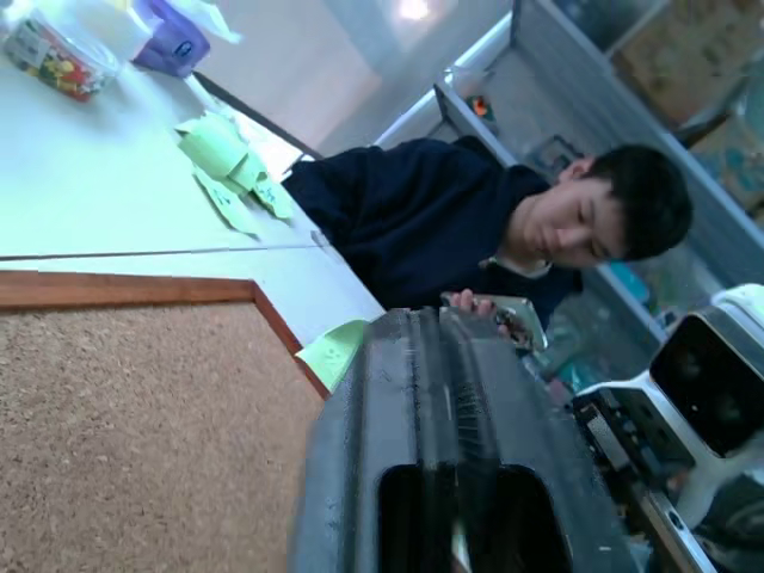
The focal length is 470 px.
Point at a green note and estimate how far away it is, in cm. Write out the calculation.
Pixel: (227, 202)
Endpoints: (197, 166), (252, 233)
Apparent size = √((252 − 197)² + (233 − 166)²) = 87 px
Physical size ≈ 9.0 cm
Depth = focal length × physical size / apparent size = 470 × 9.0 / 87 = 48.6 cm
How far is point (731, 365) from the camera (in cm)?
16.7
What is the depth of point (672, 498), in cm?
16.9
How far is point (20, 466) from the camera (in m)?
0.142
